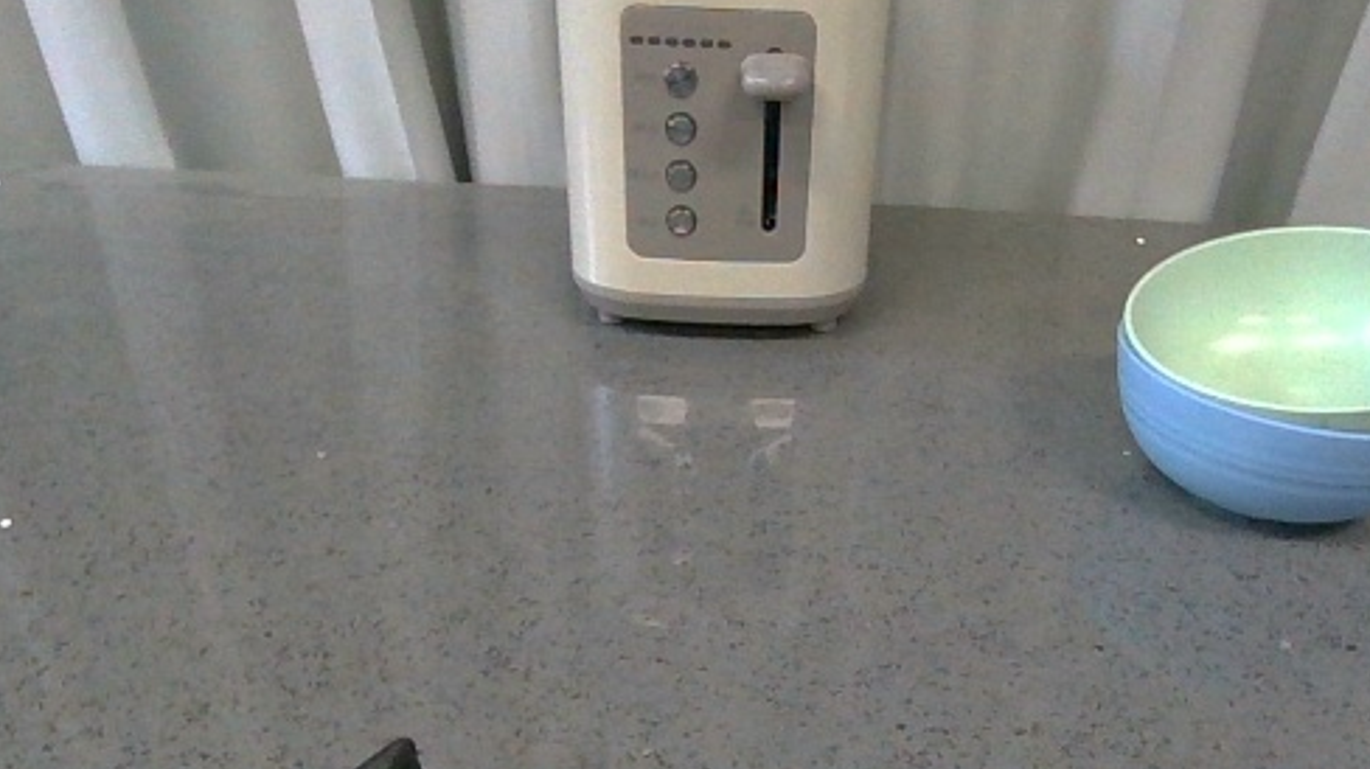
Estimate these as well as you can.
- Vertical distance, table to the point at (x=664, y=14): 6.0 in
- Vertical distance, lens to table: 8.5 in
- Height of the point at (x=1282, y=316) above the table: 2.2 in
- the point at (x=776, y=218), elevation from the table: 2.7 in
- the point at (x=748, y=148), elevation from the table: 3.9 in
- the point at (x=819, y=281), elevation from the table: 1.5 in
